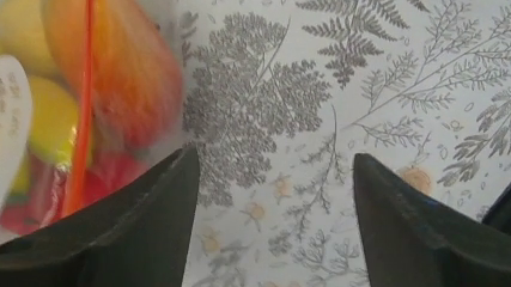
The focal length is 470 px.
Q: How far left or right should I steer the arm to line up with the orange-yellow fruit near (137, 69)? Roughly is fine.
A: left by 3 inches
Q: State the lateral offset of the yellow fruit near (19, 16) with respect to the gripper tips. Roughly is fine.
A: left by 5 inches
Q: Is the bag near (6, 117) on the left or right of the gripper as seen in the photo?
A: left
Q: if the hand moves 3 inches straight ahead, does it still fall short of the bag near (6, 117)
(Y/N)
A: N
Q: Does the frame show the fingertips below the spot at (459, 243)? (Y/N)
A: N
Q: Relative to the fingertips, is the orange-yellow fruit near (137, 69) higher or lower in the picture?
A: higher
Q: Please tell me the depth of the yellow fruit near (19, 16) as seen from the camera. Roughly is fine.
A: 10 inches
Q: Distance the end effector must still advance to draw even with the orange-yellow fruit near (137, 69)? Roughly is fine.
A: 4 inches
